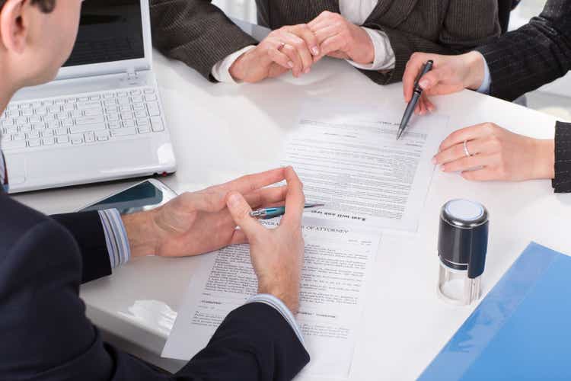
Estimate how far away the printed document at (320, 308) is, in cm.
110.8
